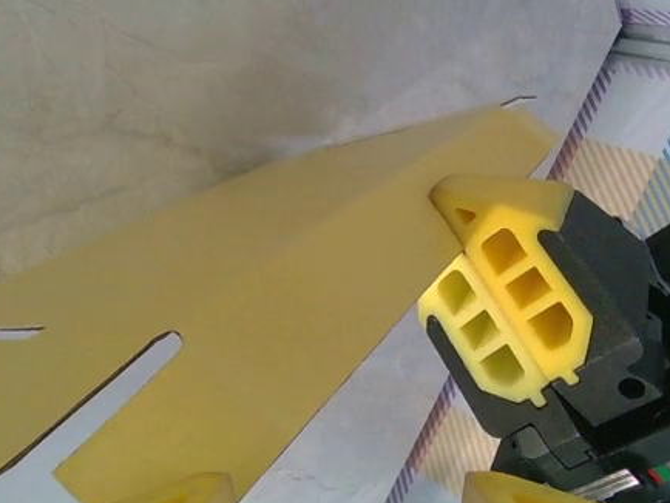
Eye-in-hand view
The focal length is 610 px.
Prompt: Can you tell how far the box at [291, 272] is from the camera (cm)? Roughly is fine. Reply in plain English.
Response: Seen from the camera, the box at [291, 272] lies at a depth of 13 cm.

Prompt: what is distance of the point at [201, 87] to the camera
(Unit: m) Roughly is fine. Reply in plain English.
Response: The point at [201, 87] appears at a camera distance of 0.30 m.

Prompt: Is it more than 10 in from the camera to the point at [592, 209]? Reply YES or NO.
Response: NO

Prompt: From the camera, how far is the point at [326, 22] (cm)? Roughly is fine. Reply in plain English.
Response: From the lens, the point at [326, 22] is about 35 cm away.

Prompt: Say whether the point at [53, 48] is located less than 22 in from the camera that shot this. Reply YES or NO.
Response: YES

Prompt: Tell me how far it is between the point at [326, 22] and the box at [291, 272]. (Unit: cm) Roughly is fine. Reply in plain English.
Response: The Euclidean distance from the point at [326, 22] to the box at [291, 272] measures 25 cm.

